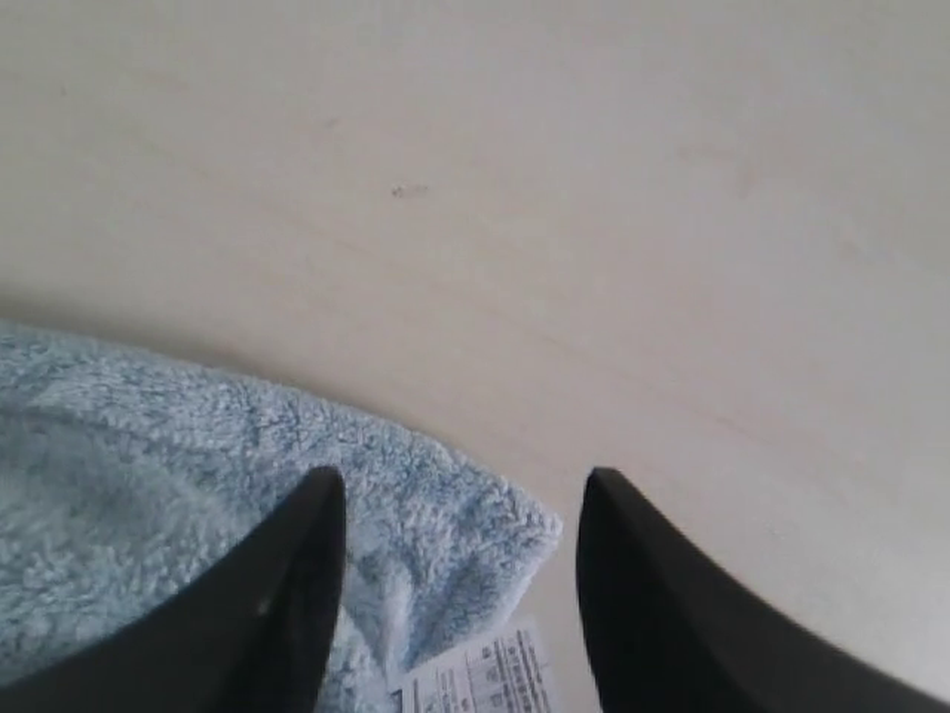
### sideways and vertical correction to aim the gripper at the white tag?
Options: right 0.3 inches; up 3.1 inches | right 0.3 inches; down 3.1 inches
right 0.3 inches; down 3.1 inches

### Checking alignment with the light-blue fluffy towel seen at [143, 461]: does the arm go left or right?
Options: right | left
left

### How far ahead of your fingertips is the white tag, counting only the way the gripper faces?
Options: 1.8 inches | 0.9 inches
1.8 inches

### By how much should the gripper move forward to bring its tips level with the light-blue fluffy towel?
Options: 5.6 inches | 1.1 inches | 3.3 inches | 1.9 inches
1.9 inches

